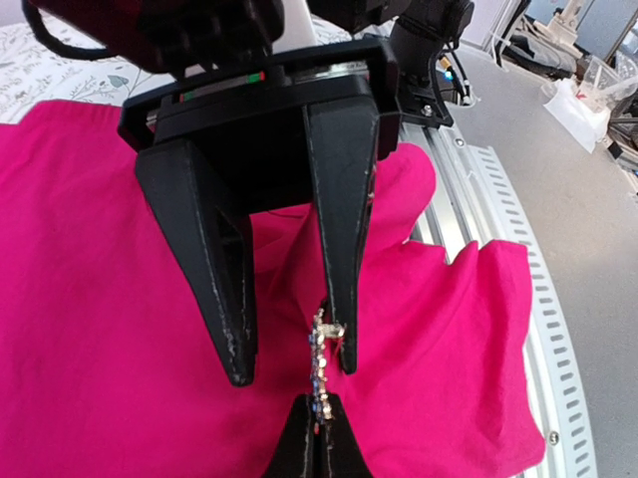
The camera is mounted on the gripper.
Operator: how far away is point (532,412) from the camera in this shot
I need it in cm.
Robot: 17.4
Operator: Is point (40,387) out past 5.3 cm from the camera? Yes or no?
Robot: Yes
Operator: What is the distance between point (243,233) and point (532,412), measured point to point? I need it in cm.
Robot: 21.5
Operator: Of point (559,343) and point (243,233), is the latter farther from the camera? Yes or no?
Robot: No
